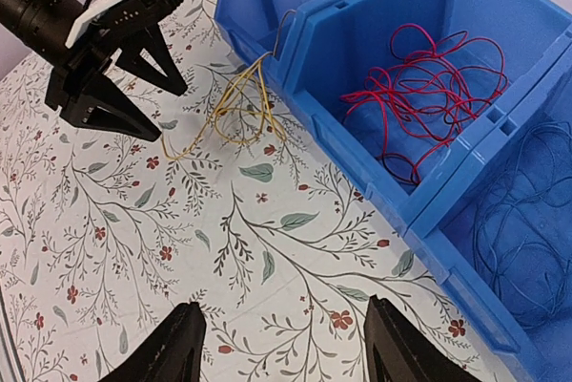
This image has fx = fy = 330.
How far to the side of the end effector does the blue bin at (446, 252) lie in cm? Format: JSON Positive means right.
Answer: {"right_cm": 10.4}
how far forward along the tool axis is the blue bin at (446, 252) relative to the finger tips
(Unit: cm) Format: JSON
Answer: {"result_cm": 7.1}
